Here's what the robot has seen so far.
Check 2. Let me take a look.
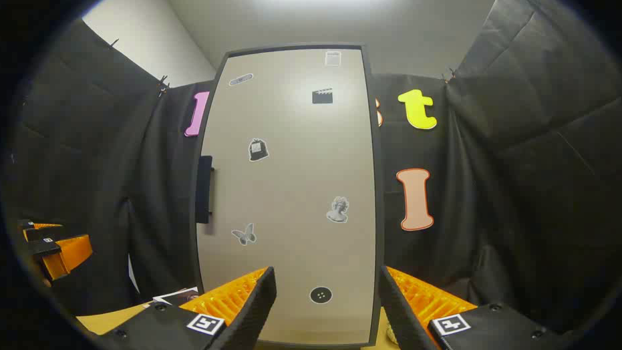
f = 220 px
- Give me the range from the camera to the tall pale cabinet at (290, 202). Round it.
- about 0.38 m
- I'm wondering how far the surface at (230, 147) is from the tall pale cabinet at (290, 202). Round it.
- about 0.18 m
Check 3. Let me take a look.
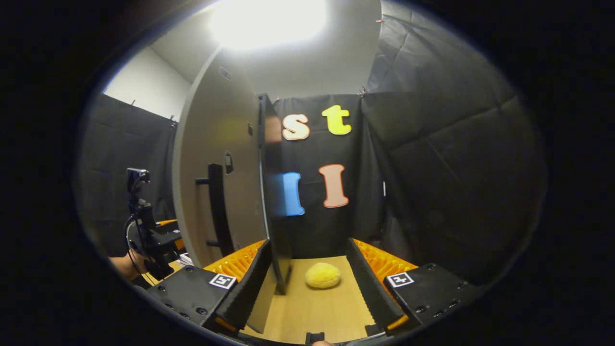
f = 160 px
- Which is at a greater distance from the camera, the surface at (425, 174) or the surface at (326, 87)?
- the surface at (326, 87)
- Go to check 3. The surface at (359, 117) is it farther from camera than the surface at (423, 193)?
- yes
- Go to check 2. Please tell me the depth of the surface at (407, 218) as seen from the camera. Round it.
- about 0.87 m
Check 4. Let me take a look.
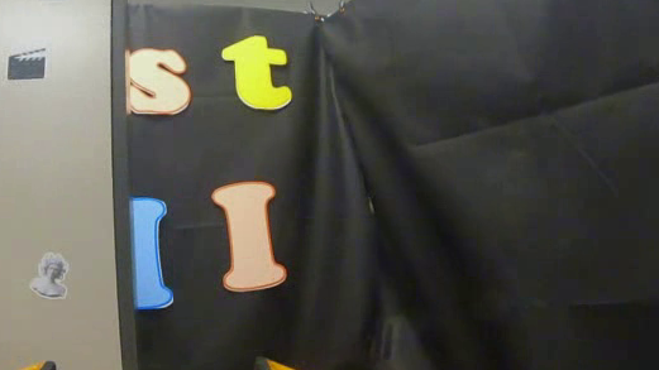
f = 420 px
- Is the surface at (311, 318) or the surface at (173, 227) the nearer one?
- the surface at (173, 227)
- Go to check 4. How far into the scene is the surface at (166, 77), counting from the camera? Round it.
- about 0.76 m
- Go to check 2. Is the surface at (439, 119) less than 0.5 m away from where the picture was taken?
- no
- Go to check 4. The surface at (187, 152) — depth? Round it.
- about 0.77 m
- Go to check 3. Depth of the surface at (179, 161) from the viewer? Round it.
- about 0.13 m
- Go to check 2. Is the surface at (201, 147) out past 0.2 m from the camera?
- yes
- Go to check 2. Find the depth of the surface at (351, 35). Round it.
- about 1.72 m
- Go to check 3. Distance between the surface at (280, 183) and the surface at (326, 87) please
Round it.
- about 1.02 m
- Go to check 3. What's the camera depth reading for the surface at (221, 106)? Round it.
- about 0.23 m
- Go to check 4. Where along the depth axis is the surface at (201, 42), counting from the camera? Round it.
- about 0.82 m
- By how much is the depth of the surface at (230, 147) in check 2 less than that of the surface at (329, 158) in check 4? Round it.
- 0.50 m
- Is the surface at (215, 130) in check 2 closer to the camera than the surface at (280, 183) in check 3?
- yes
